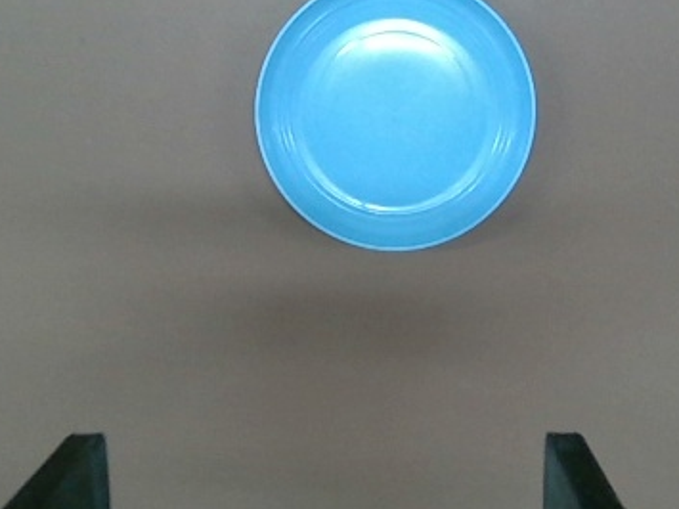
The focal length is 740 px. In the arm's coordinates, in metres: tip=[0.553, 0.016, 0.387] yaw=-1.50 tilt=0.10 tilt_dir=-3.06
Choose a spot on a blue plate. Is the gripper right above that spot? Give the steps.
Blue plate: at (396, 88)
Going straight down, the gripper lands at: (360, 156)
Gap right in the image: about 0.027 m
Gap up in the image: about 0.048 m
Image right, in the arm's axes = (cos(yaw), sin(yaw)) = (cos(-1.50), sin(-1.50)) = (0.071, -0.997)
Image up, in the arm's axes = (-sin(yaw), cos(yaw)) = (0.997, 0.071)
Move = gap right * image right + gap up * image up = 0.027 * (0.071, -0.997) + 0.048 * (0.997, 0.071) = (0.050, -0.024) m
Goal = tip + move = (0.553, 0.016) + (0.050, -0.024) = (0.603, -0.008) m
Distance to move = sqrt(0.050^2 + (-0.024)^2) = 0.055 m
Lined up (within 0.02 m)? 0.055 >= 0.02, so no
